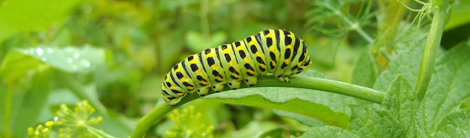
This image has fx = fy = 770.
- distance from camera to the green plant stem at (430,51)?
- ~0.200 m.
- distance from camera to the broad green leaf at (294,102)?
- ~0.228 m.
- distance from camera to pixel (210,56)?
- ~0.225 m.
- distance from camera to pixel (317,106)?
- ~0.232 m.
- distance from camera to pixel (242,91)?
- ~0.231 m.
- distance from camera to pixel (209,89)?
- ~0.232 m.
